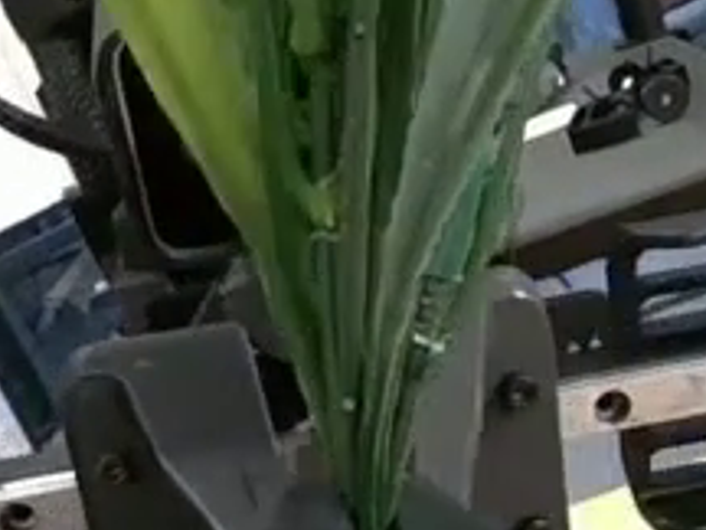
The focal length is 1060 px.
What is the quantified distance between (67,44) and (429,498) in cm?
16.5

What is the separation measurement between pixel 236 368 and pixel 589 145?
35.82 inches

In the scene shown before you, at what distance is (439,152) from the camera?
0.294ft

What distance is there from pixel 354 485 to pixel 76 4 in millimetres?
163

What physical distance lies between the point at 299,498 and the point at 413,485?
0.47 inches

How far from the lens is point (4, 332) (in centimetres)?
327.0

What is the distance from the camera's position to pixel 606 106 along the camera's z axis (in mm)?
1051

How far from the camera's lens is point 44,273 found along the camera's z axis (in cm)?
327.1

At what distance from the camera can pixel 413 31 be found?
0.290 feet

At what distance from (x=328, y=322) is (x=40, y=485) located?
98mm

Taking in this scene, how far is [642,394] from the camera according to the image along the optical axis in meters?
0.182

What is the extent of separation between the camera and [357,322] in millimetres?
93

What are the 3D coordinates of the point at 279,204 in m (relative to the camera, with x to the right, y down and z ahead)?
(-0.006, -0.005, 0.091)

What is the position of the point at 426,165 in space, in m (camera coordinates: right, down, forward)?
(0.006, -0.008, 0.090)

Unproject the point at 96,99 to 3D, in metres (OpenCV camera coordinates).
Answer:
(-0.057, -0.036, 0.231)

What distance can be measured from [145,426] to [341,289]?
67 mm

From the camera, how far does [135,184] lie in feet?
0.764

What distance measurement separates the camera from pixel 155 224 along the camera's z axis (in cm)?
23.5
